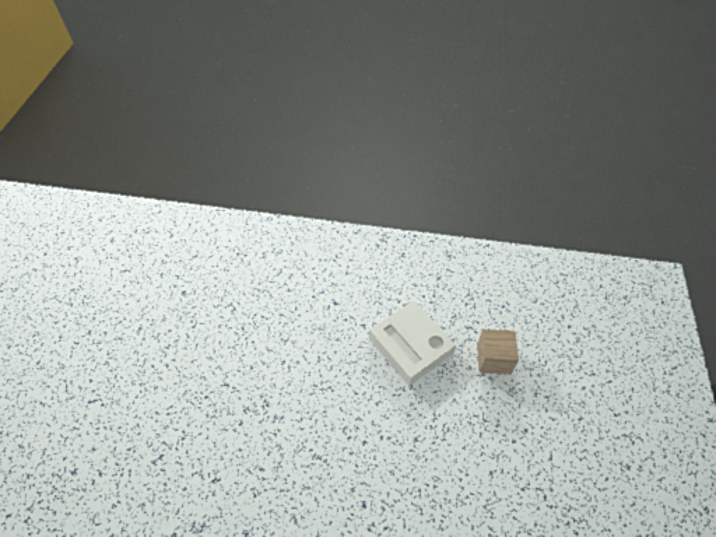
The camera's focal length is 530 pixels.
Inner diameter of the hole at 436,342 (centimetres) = 1.6
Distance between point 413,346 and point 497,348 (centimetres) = 8.4
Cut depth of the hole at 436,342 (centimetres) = 0.7
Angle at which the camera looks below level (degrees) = 55
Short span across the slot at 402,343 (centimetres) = 1.1
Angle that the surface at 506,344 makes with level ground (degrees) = 0
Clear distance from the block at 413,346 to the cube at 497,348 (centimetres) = 2.5
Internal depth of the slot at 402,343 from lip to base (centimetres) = 0.6
